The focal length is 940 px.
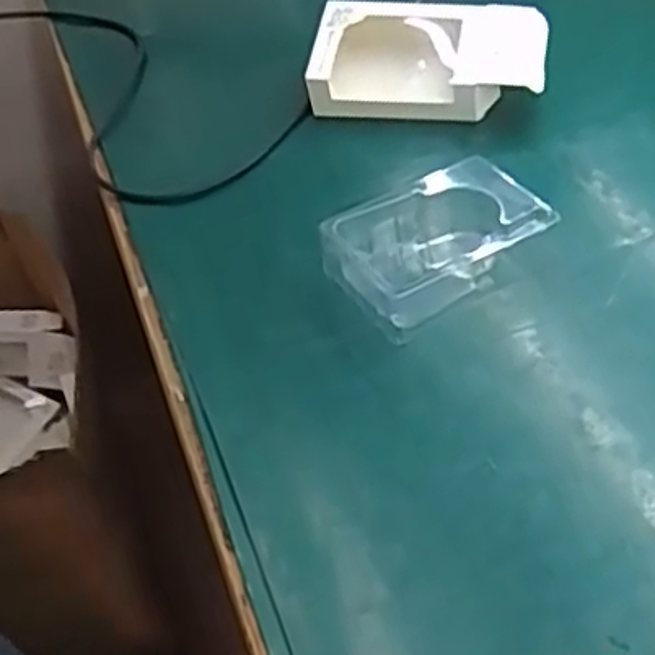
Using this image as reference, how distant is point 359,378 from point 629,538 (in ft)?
0.615

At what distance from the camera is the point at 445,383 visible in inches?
21.89

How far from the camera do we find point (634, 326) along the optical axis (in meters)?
0.563

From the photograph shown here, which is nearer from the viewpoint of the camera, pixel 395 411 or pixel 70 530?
pixel 395 411

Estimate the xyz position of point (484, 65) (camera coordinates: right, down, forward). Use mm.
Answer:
(122, -203, 720)

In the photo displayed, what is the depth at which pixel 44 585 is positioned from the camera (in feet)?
3.526

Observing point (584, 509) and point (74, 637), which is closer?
point (584, 509)

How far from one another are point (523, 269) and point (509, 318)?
0.145 ft

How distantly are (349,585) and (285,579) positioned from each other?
3.1 centimetres

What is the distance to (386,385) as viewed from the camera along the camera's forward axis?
1.841 feet

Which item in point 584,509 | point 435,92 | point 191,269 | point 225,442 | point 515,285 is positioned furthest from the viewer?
point 435,92

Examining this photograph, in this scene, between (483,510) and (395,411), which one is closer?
(483,510)

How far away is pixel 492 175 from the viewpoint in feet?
2.074

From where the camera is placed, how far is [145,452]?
1447mm

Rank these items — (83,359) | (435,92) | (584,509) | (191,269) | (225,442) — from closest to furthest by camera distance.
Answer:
1. (584,509)
2. (225,442)
3. (191,269)
4. (435,92)
5. (83,359)

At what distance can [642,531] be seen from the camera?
0.459 metres

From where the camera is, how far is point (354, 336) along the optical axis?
592 millimetres

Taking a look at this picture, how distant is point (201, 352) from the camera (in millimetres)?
616

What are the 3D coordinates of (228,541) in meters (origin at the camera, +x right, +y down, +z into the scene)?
(-0.050, 0.111, 0.491)

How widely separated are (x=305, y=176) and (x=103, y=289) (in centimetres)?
71.5

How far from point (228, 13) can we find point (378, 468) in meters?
0.974

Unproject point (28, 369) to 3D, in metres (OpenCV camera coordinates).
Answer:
(-0.408, 0.058, 1.343)

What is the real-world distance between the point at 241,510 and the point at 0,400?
968 mm
